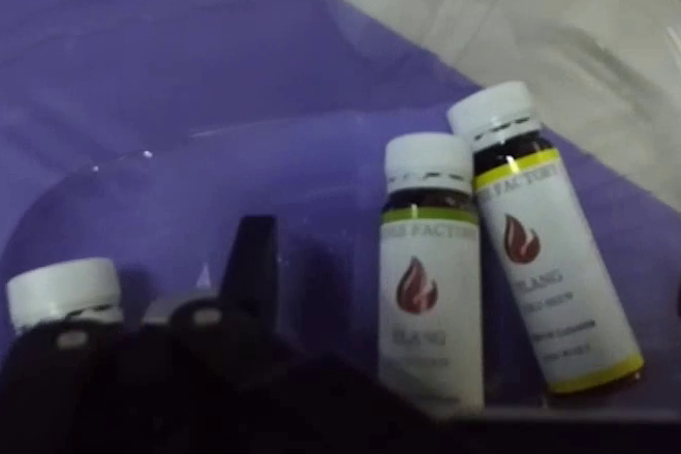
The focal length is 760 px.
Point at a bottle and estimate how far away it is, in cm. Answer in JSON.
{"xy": [583, 341], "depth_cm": 17.6}
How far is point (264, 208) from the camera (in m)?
0.188
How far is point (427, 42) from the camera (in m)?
0.214
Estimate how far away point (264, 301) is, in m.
0.129
